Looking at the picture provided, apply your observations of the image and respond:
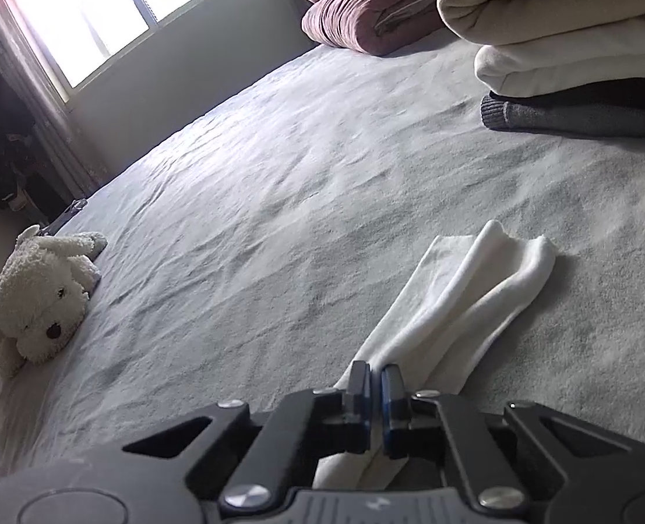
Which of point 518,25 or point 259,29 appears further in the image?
point 259,29

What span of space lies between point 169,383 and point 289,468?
0.234m

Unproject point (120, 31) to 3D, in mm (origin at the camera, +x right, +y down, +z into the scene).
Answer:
(-1272, -1385, 2166)

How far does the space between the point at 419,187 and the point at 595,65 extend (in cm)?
15.0

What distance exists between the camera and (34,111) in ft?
6.633

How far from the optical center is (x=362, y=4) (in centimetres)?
70.4

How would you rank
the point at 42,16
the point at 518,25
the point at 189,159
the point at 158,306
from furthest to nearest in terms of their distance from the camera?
the point at 42,16
the point at 189,159
the point at 158,306
the point at 518,25

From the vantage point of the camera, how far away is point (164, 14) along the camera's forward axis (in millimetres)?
2170

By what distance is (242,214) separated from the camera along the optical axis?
42.8 centimetres

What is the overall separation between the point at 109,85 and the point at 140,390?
8.160ft

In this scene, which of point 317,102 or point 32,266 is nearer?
point 32,266

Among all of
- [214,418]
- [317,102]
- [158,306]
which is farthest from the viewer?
[317,102]

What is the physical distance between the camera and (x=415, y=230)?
0.871ft

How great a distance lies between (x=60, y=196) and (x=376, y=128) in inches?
101.29

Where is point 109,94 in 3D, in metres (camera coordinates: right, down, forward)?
(-1.286, -0.981, 2.210)

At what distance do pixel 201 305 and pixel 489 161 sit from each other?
9.38 inches

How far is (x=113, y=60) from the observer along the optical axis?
7.021 feet

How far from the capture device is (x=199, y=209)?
0.527 meters

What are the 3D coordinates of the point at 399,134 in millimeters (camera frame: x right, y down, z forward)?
(69, -119, 385)

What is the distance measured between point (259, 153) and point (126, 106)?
2143 millimetres

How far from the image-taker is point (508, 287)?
6.35 inches

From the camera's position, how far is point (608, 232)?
0.586ft

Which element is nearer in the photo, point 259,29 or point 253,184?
point 253,184
